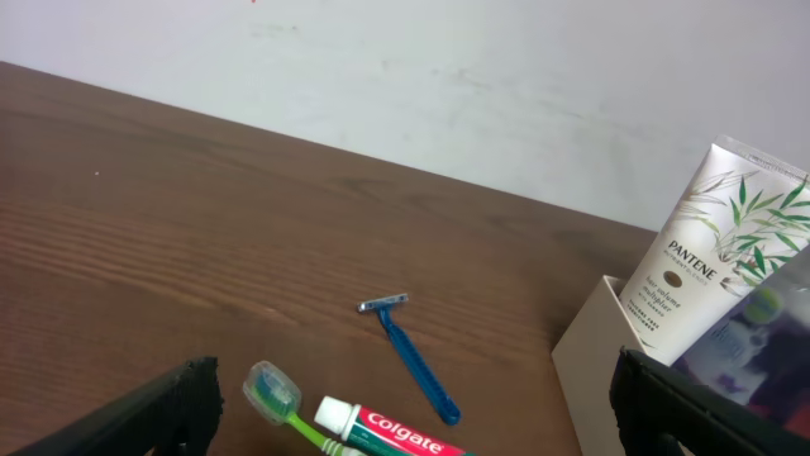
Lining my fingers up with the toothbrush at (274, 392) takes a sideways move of 7.9 cm to the left.
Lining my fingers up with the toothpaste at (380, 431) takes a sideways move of 1.6 cm to the left.
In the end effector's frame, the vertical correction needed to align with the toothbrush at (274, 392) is 12.2 cm down.
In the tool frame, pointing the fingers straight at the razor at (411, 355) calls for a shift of 0.3 cm to the right and 15.1 cm down.
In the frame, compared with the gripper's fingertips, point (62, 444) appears lower.
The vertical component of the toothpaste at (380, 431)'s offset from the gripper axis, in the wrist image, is 14.0 cm down.
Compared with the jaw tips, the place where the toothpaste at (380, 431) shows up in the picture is lower.
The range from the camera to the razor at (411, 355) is 31.1 cm.
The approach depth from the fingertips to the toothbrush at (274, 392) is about 10.5 cm.
